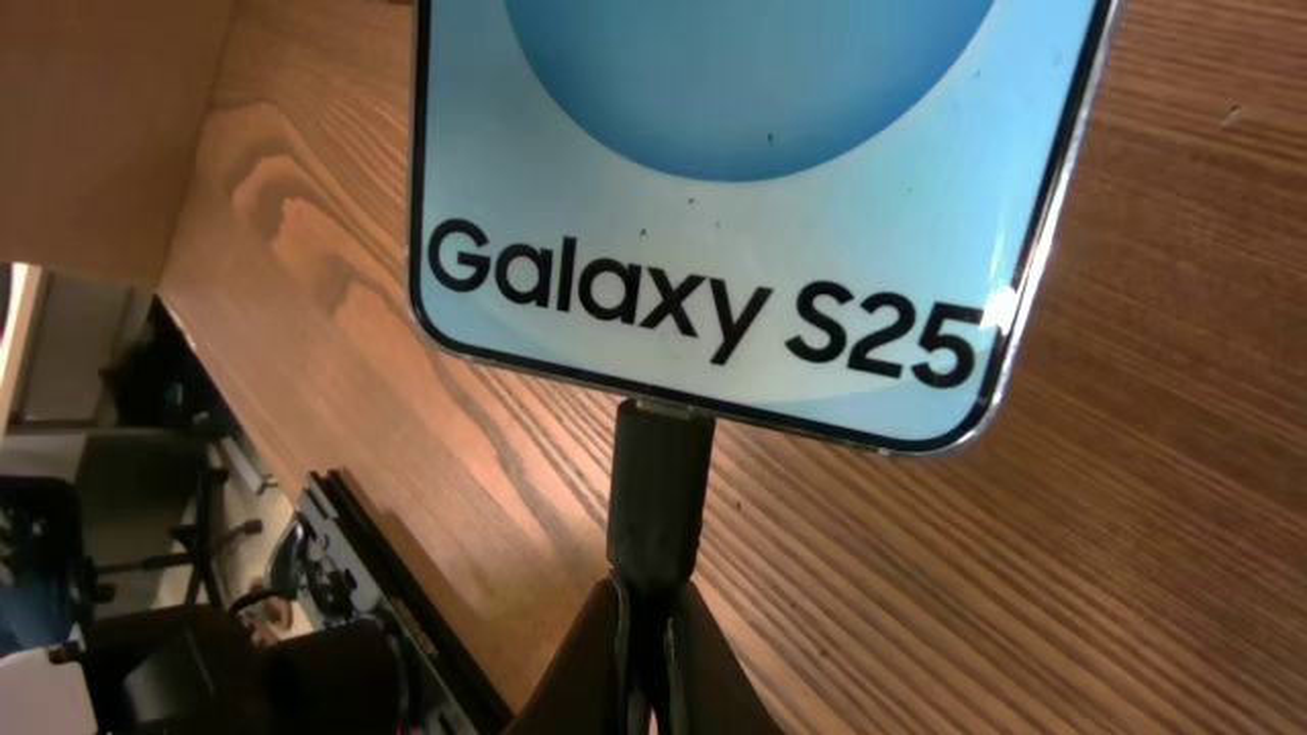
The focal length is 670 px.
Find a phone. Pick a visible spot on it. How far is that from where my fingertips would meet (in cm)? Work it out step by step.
Where the fingertips would meet: at (645, 609), depth ≈ 9.5 cm
Phone: at (738, 184), depth ≈ 6.8 cm
Forward = object depth − fingertip depth = 6.8 − 9.5 = -2.7 cm
Right of the fingertips ≈ 1.0 cm
Down from the fingertips ≈ -5.3 cm
Distance = √(forward² + right² + down²) = √((-2.7)² + 1.0² + (-5.3)²) = 6.0 cm
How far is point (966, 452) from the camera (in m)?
0.223
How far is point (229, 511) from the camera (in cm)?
233.2
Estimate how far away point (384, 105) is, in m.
0.450
